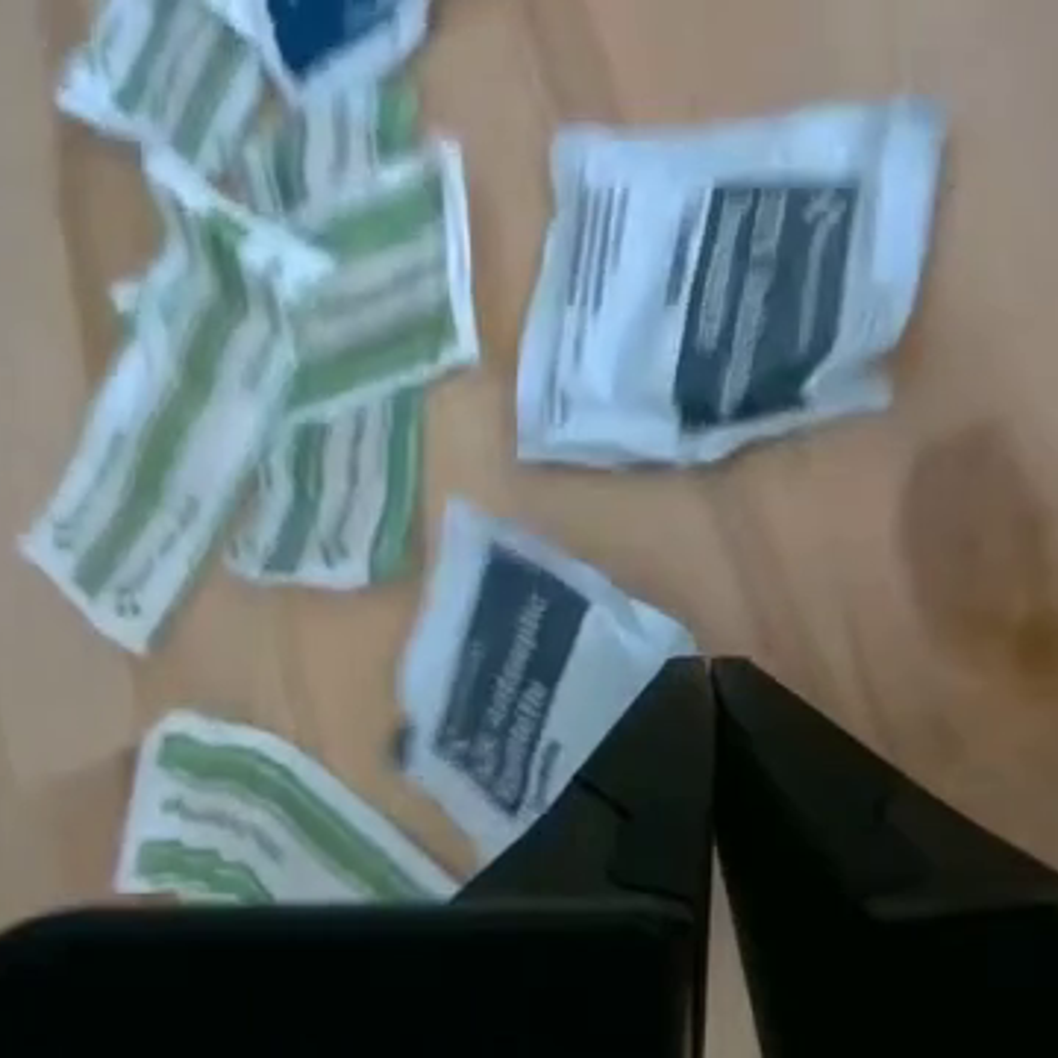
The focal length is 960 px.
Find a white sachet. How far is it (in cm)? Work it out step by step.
Pixel: (739, 233)
Edge pixels: (536, 291), (918, 277)
Apparent size = √((918 − 536)² + (291 − 277)²) = 382 px
Physical size ≈ 5.6 cm
Depth = focal length × physical size ÷ apparent size = 960 × 5.6 ÷ 382 = 14.1 cm
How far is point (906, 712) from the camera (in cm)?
12.1
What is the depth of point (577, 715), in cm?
14.2
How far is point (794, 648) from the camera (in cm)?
12.8
